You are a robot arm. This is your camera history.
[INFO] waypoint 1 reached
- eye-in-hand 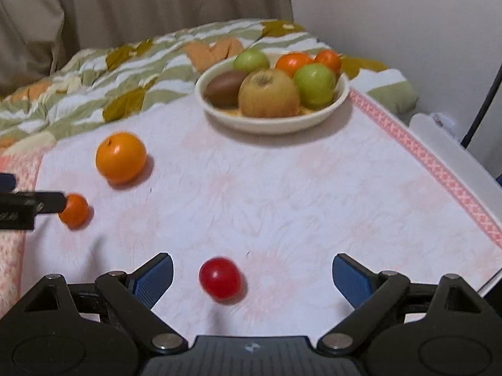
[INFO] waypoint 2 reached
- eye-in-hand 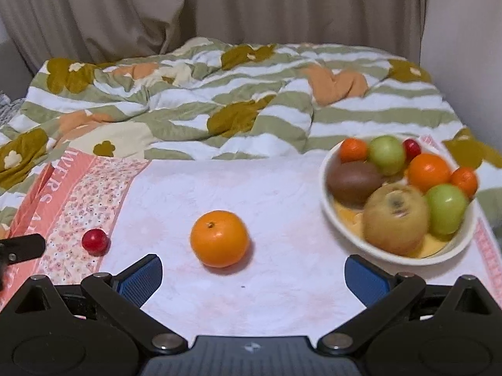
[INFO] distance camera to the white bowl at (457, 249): 23.4 cm.
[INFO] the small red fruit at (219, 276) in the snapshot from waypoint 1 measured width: 2.9 cm.
